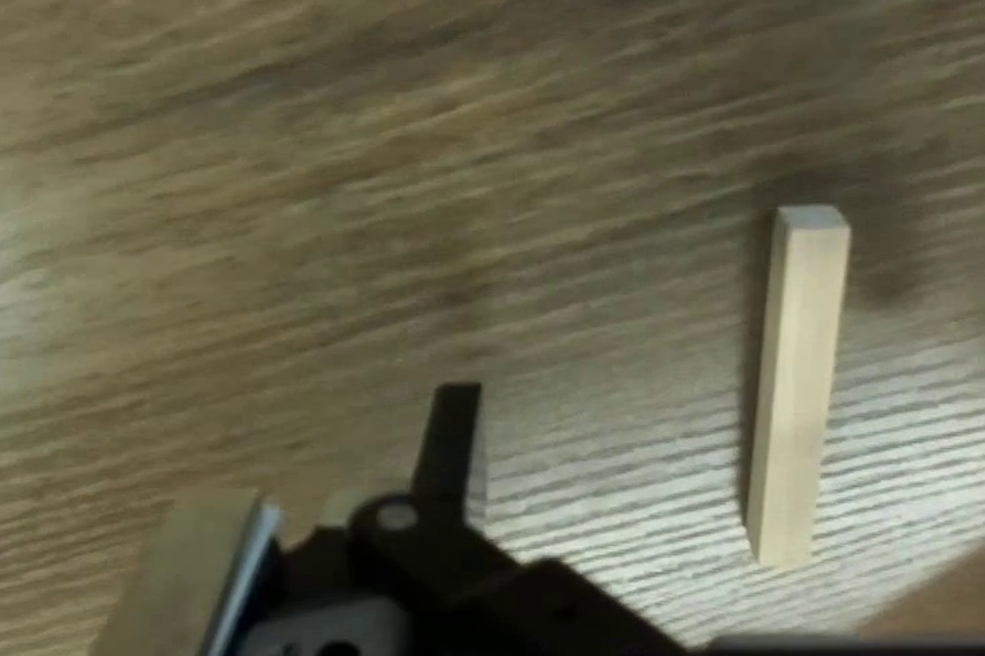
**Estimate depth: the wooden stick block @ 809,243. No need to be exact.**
Maybe 16 cm.

